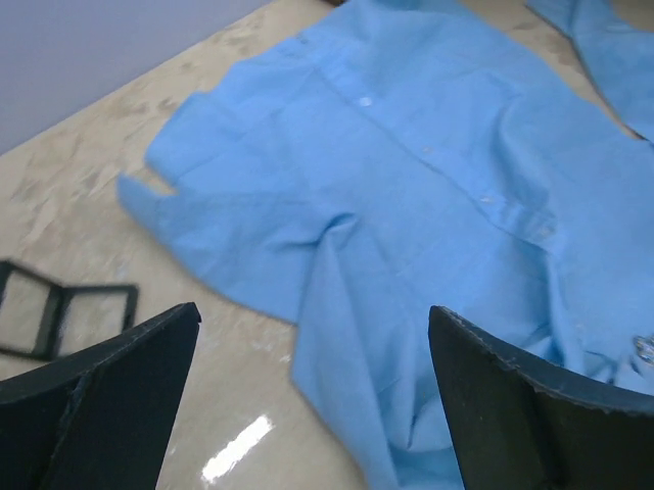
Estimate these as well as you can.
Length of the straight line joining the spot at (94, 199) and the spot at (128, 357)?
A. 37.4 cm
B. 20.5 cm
A

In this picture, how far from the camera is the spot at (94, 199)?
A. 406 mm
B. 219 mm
A

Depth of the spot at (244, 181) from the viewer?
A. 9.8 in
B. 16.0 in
B

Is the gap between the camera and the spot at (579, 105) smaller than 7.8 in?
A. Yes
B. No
B

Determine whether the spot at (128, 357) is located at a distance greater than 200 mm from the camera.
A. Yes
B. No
B

